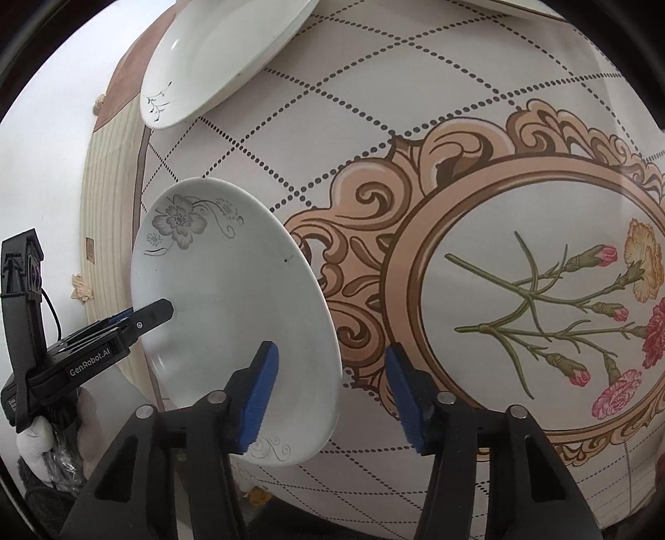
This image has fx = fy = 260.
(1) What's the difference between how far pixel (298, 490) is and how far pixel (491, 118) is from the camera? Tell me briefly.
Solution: Around 10.8 cm, I think.
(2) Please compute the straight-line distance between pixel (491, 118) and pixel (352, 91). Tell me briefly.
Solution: I get 7.5 cm.
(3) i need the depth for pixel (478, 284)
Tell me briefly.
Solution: Close to 10.7 cm.
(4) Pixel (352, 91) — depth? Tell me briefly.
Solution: 11.2 cm from the camera.
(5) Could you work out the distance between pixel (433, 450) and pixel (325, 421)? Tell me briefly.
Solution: Estimated: 7.0 cm.
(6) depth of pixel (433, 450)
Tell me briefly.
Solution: Somewhere near 6.3 cm.
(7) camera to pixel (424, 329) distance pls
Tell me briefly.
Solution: The depth is 12.2 cm.
